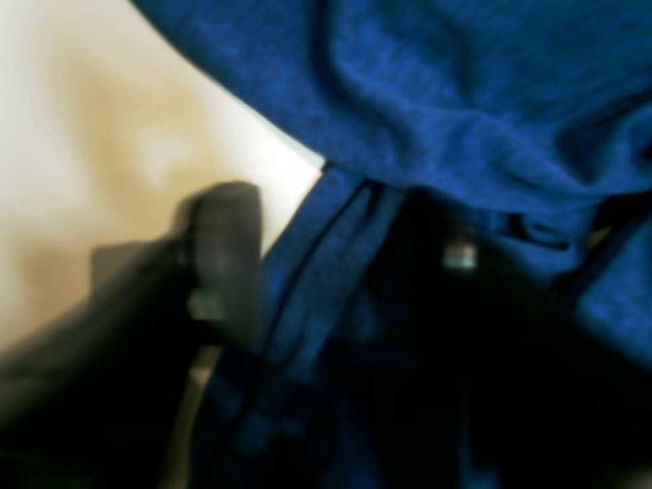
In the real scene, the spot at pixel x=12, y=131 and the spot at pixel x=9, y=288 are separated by 4 cm, point to point.
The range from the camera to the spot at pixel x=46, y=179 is 10 cm.
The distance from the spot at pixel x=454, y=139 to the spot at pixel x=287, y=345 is 7 cm.
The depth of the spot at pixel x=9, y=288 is 10 cm.
